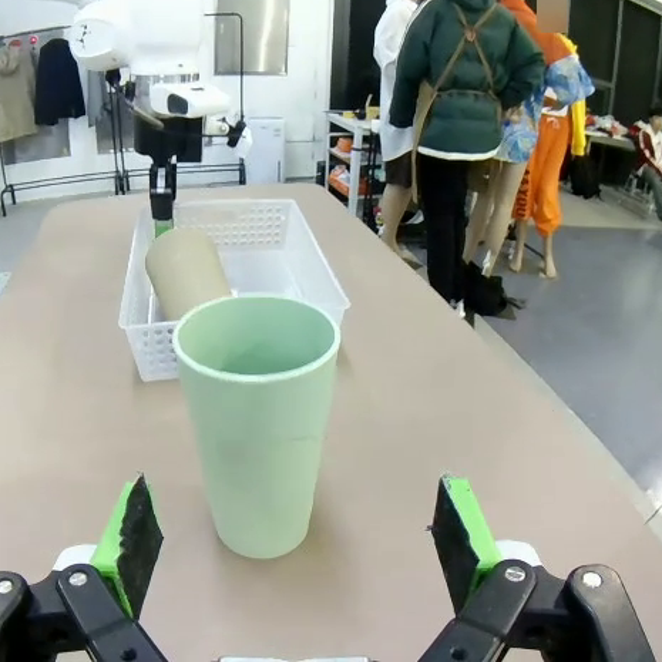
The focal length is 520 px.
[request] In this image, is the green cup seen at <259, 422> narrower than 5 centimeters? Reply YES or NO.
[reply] NO
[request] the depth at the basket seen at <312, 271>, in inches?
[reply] Depth: 23.1 inches.
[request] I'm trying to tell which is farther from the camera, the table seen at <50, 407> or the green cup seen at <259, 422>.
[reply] The table is further away.
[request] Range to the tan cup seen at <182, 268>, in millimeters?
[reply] The camera is 508 millimeters from the tan cup seen at <182, 268>.
